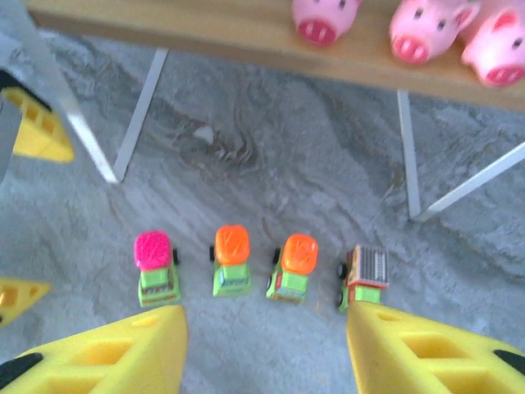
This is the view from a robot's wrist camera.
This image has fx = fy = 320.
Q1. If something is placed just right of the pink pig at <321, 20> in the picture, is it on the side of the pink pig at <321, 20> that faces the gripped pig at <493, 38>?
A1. yes

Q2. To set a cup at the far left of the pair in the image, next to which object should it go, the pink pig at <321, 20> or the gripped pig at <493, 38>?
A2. the pink pig

